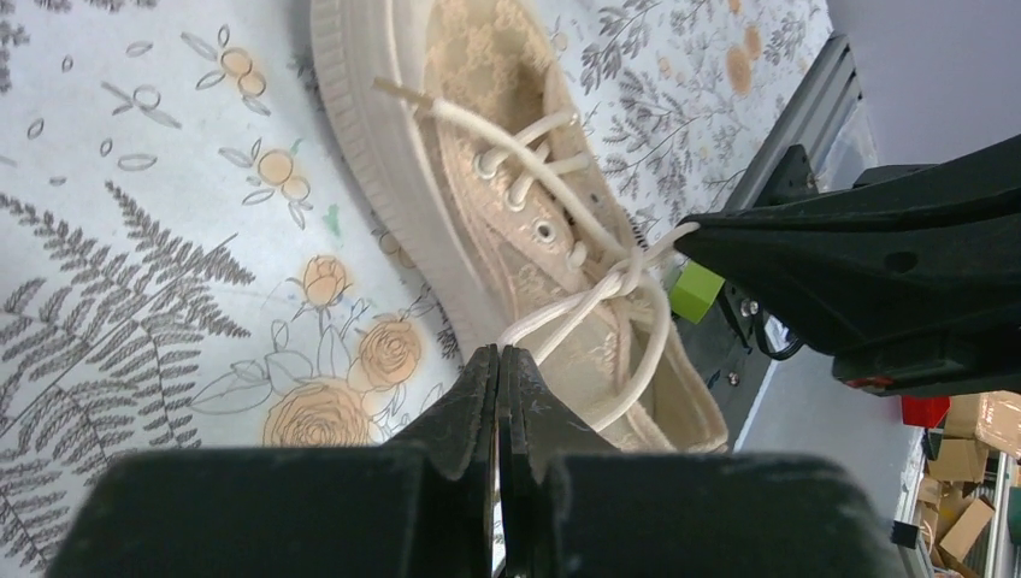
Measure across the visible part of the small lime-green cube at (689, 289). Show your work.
Physical size: about 2.5 cm
Edge pixels: (676, 282), (712, 303)
Size in pixels = sqrt((712 - 676)^2 + (303 - 282)^2) = 42 px
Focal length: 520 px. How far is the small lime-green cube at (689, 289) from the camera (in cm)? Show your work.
Distance = focal length * physical size / size in pixels = 520 * 2.5 / 42 = 31.0 cm
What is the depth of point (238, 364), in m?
0.176
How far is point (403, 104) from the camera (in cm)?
17.0
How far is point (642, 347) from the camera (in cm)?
19.5
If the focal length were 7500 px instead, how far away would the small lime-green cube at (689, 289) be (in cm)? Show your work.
Distance = focal length * physical size / size in pixels = 7500 * 2.5 / 42 = 446.4 cm
